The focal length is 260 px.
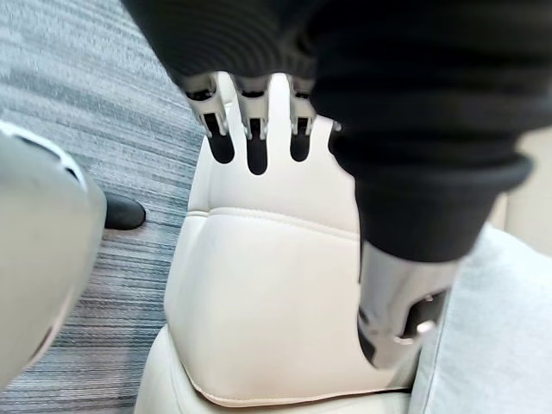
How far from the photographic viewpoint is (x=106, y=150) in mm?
503

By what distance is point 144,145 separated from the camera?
1.753 ft

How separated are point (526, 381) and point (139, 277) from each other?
0.615 metres

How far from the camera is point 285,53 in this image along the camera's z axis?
66mm

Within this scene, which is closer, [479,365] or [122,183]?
[479,365]

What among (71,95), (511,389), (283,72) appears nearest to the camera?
(283,72)

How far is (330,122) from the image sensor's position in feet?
0.830

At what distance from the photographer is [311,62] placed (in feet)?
0.218

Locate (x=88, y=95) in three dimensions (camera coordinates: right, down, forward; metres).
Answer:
(-0.370, -0.225, 0.494)

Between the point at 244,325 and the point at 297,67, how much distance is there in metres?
0.215

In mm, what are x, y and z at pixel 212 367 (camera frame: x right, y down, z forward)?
(-65, 139, 236)

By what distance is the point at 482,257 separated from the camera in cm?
34.5

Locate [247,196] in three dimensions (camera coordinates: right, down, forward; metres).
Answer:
(-0.037, -0.018, 0.260)

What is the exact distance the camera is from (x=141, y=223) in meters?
0.529

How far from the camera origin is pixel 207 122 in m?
0.144

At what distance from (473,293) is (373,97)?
390mm

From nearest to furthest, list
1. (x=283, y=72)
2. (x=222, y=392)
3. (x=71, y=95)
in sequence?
(x=283, y=72) < (x=222, y=392) < (x=71, y=95)

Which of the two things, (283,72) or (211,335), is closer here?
(283,72)

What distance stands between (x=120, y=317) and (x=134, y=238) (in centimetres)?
15.6

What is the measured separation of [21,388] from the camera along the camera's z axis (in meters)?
0.433

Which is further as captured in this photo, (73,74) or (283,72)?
(73,74)

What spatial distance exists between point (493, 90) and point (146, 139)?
23.65 inches

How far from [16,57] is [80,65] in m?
0.095
